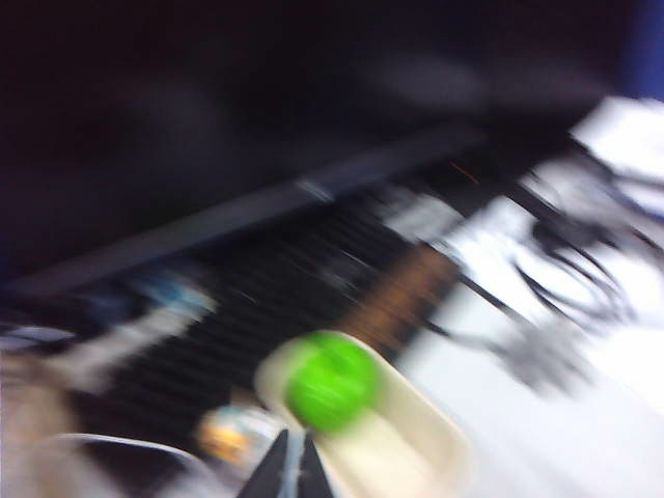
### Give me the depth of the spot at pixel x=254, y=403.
17.0 in

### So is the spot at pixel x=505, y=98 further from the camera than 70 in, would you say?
no

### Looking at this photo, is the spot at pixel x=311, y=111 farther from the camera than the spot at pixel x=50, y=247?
yes

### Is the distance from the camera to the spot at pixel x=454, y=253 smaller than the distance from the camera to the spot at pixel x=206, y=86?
no

